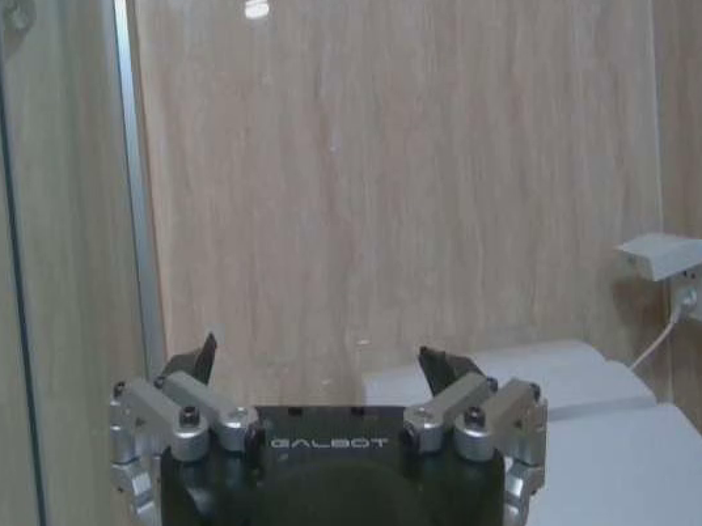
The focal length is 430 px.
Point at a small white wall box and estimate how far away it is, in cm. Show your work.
Pixel: (658, 257)
Opposite edges: (660, 233), (675, 273)
Span in the image = sqrt((675 - 660)^2 + (273 - 233)^2) = 43 px
Actual span ≈ 8.2 cm
Depth = focal length * actual span / span in the image = 430 * 8.2 / 43 = 82.0 cm
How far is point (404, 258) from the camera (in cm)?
85.8
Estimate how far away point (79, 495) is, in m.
0.58
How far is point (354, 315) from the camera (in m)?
0.85
